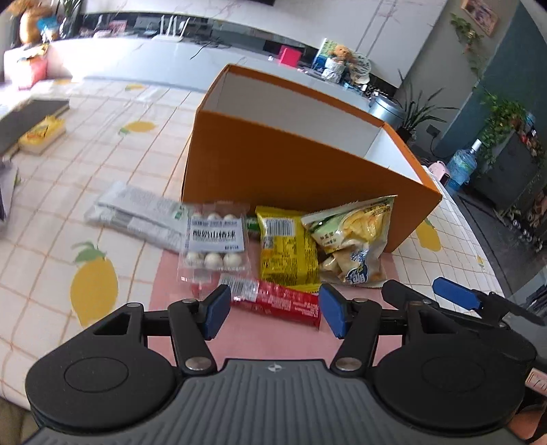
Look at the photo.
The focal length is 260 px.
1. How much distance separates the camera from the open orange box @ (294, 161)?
about 22.6 centimeters
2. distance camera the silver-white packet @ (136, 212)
about 22.6 centimeters
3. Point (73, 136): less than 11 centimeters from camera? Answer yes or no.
no
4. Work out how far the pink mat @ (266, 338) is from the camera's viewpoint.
about 20.3 centimeters
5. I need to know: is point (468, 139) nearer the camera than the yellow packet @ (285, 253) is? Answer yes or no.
no
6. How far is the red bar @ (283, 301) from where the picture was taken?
about 21.8 centimeters
